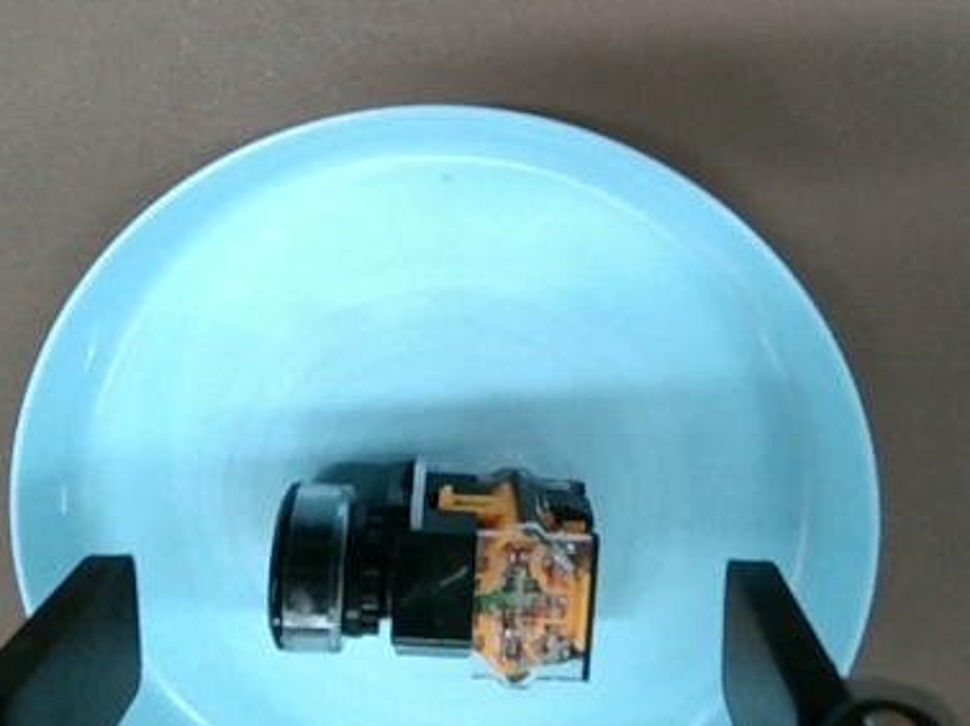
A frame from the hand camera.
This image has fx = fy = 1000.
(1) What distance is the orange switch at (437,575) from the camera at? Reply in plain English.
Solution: Its depth is about 20.2 centimeters.
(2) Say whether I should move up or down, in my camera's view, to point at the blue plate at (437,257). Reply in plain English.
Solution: Shift up, then it points at the blue plate at (437,257).
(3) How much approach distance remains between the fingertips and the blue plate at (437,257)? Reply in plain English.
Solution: Approx. 5.8 centimeters.
